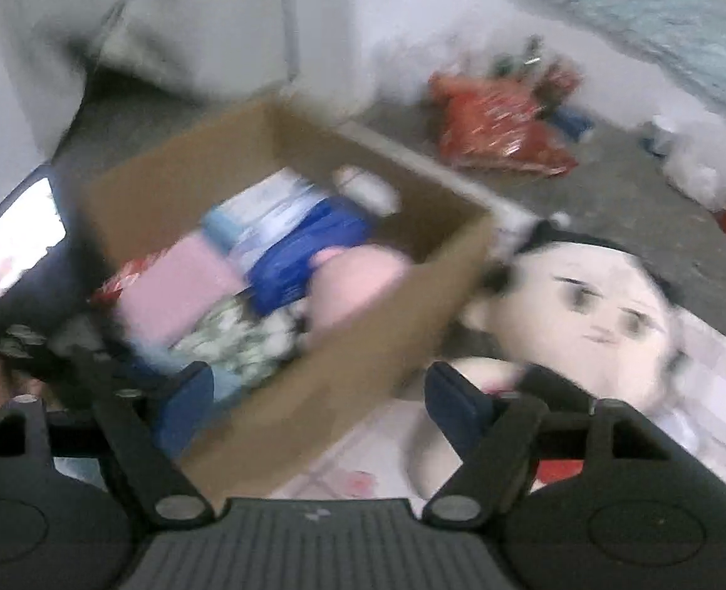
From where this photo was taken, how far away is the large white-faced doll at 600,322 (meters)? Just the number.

0.299

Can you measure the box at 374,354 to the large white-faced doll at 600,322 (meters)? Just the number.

0.159

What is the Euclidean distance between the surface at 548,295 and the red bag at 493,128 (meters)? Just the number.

0.992

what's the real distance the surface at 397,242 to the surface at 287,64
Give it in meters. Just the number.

1.247

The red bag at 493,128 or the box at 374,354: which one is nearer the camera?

box

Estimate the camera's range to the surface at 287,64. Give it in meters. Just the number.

1.423

